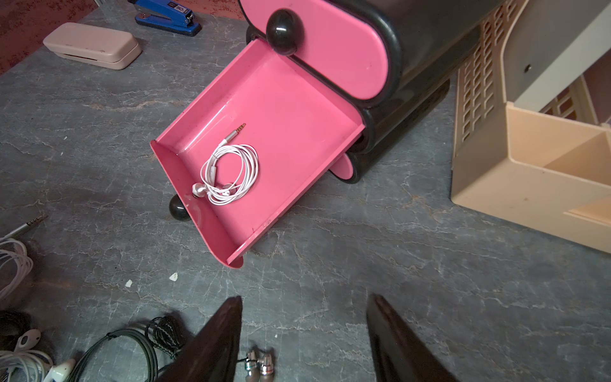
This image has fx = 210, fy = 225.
Tell me the along-axis distance from the gripper's tips to the black knob at <285, 28>. -> 5.3 inches
Tell me the up/down offset of the black knob at <285, 28> relative to the end effector's line of sight in the wrist image. -> 4.6 inches up
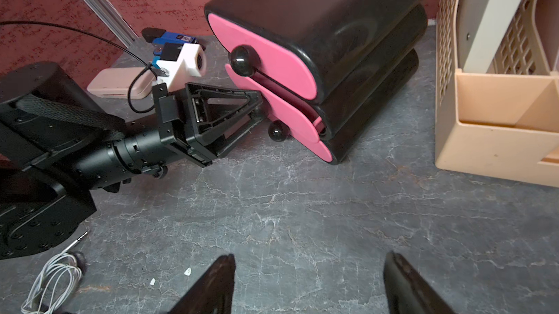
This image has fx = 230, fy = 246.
Tell me the along-axis distance from the gripper's tips to the black knob at <243, 56>. -> 6.9 inches
Tell me the up/down offset of the black knob at <243, 56> relative to the end effector's line of sight in the wrist image. -> 2.2 inches up
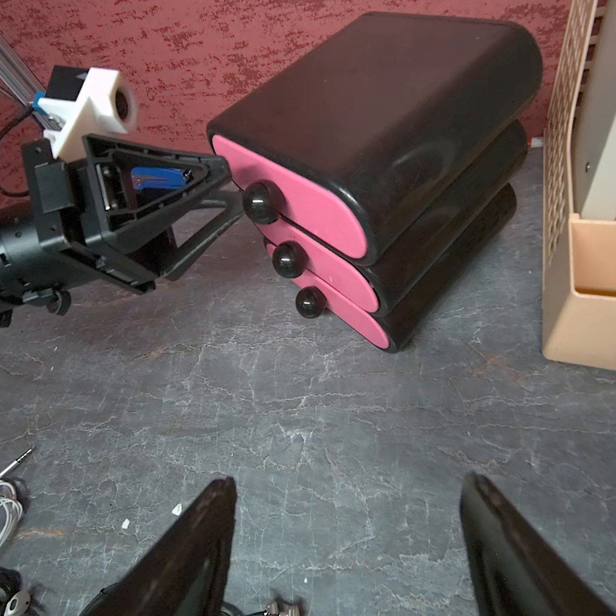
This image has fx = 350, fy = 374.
Tell me the along-axis distance from the gripper's tips to the black knob at <310, 300>. -> 9.4 inches
